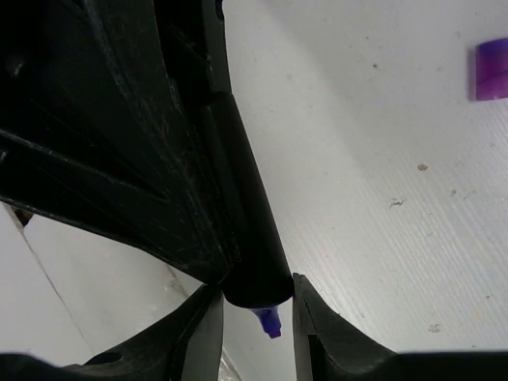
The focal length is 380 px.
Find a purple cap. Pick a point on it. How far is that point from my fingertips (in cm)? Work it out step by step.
Where the fingertips would meet: pixel (258, 284), depth ~ 14.9 cm
Purple cap: pixel (503, 58), depth ~ 20.4 cm
Ahead = object depth - fingertip depth = 20.4 - 14.9 = 5.5 cm
Right of the fingertips ~ 13.0 cm
Down from the fingertips ~ -11.4 cm
Distance = sqrt(ahead**2 + right**2 + down**2) = sqrt(5.5**2 + 13.0**2 + (-11.4)**2) = 18.1 cm
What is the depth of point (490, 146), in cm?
22.6
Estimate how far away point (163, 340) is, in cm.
8.5
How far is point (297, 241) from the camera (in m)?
0.279
